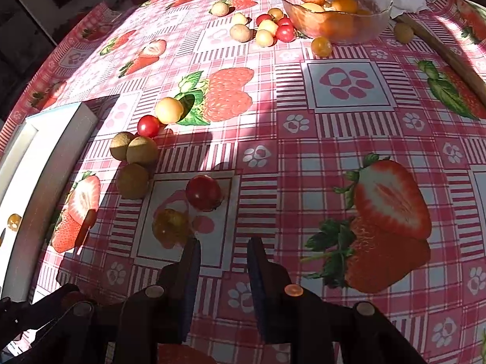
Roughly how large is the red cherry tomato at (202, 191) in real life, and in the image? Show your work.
Real size ~ 2.4 cm
Endpoints: (196, 175), (211, 211)
Apparent size = sqrt((211 - 196)**2 + (211 - 175)**2) = 39 px
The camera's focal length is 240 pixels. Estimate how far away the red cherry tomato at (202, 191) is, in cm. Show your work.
Distance = focal length * real size / apparent size = 240 * 2.4 / 39 = 14.8 cm
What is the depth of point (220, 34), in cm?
27.0
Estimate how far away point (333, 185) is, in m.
0.139
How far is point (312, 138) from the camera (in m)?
0.159
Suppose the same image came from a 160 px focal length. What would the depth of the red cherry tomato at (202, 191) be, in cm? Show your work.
Distance = focal length * real size / apparent size = 160 * 2.4 / 39 = 9.8 cm
